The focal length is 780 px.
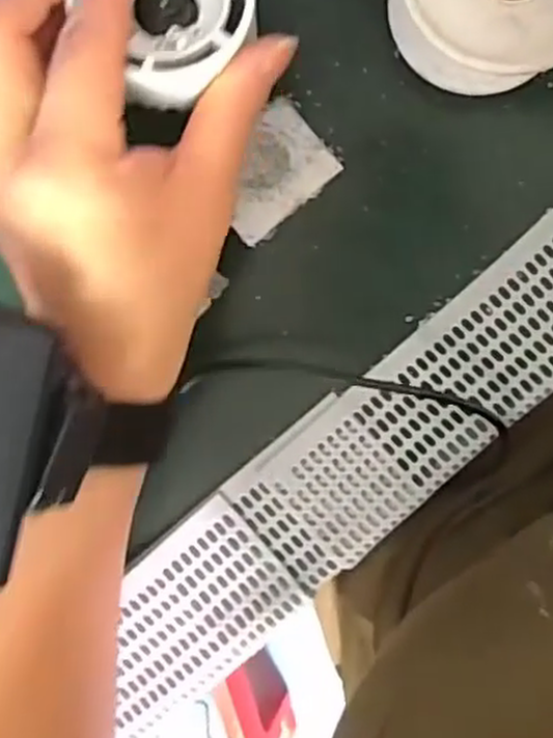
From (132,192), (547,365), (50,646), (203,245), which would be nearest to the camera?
(132,192)

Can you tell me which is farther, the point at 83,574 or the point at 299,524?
the point at 299,524

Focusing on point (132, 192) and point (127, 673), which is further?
point (127, 673)

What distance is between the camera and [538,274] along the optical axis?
0.284m

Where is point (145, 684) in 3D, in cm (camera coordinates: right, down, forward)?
(-4.9, 11.6, 33.4)

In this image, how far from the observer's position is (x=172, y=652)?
33.3 cm

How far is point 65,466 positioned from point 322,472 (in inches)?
4.54

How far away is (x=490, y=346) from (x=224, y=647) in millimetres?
154

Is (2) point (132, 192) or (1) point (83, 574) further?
(1) point (83, 574)

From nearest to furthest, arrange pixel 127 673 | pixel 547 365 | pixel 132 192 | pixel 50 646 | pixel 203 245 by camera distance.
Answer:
1. pixel 132 192
2. pixel 203 245
3. pixel 50 646
4. pixel 547 365
5. pixel 127 673

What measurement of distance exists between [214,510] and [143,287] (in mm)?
125

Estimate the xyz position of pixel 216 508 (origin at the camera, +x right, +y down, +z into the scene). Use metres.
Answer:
(-0.022, 0.051, 0.320)

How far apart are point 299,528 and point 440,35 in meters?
0.191

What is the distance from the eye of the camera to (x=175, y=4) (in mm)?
220

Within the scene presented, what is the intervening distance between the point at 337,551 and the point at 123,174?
17.4cm

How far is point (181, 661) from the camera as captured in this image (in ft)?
1.091

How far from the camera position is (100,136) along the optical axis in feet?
0.658

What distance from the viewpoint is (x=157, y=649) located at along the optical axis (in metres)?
0.333

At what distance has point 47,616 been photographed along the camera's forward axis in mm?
257

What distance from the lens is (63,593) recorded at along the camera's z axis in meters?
0.260

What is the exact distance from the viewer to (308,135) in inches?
10.97

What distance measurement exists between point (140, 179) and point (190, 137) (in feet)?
0.083

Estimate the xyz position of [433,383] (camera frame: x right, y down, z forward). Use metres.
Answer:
(0.059, 0.004, 0.298)
